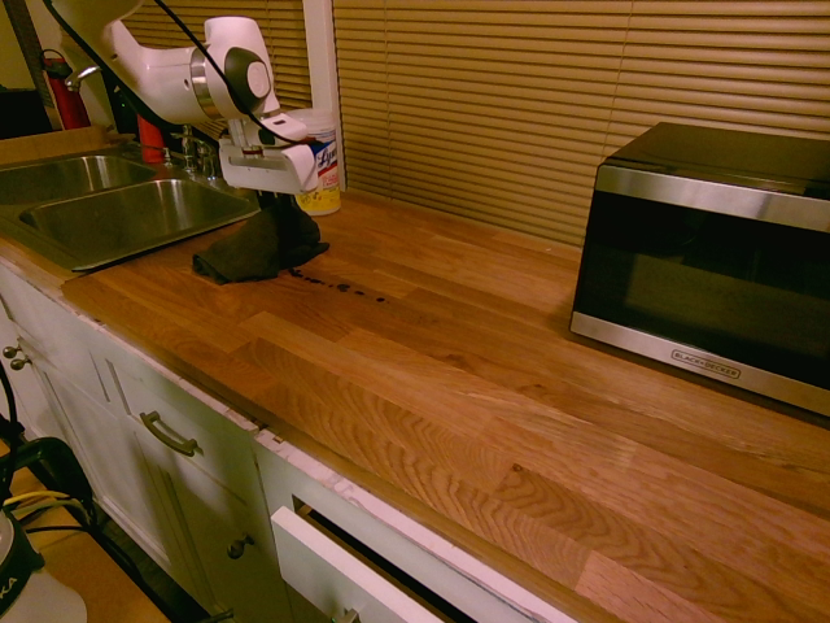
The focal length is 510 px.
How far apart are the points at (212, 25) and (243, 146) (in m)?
0.163
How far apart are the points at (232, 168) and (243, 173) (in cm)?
2.6
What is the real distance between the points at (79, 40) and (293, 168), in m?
0.293
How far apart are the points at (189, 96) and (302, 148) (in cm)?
17.1
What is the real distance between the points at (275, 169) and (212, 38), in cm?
19.5
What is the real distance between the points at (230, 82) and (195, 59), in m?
0.054
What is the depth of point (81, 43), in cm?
56.9
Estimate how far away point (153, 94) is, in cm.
66.7
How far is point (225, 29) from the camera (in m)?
0.693
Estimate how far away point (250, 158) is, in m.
0.835
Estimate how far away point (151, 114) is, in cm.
68.9
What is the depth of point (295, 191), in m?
0.808
